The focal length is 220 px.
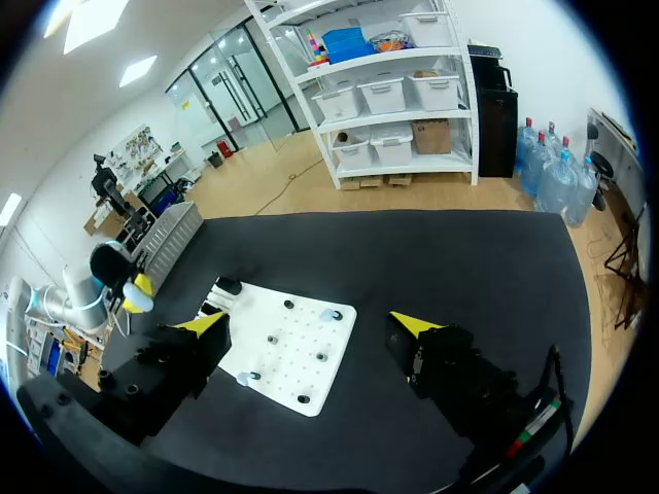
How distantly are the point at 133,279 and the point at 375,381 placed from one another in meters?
0.409

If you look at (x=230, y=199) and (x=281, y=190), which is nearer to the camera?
(x=281, y=190)

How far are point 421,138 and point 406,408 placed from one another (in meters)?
1.652

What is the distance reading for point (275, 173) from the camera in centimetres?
258.9

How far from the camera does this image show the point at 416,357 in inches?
2.73

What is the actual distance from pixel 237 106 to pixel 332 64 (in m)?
3.282

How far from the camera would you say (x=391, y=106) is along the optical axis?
1131 millimetres

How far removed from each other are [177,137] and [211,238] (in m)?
5.020

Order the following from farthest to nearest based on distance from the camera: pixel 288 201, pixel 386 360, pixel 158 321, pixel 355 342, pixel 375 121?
pixel 288 201, pixel 375 121, pixel 158 321, pixel 355 342, pixel 386 360

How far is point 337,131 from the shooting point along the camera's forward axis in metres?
1.402

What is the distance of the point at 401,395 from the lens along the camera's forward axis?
18.6cm

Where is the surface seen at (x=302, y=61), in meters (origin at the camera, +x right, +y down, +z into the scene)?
(-0.114, -1.448, 1.316)

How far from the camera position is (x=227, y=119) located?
377.1cm

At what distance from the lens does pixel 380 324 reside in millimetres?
258

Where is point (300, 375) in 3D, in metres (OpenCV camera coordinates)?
(-0.021, 0.173, 0.241)

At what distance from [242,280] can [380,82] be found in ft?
4.322

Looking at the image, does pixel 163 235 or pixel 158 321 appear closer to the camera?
pixel 158 321

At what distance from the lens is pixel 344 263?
1.134 ft

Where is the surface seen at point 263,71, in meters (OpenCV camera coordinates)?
(-0.870, -2.763, 2.693)

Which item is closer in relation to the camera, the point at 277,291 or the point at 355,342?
the point at 355,342

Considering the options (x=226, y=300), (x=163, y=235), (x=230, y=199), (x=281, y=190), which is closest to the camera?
(x=226, y=300)

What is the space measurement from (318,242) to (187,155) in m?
5.131

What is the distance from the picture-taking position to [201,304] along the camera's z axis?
406 millimetres
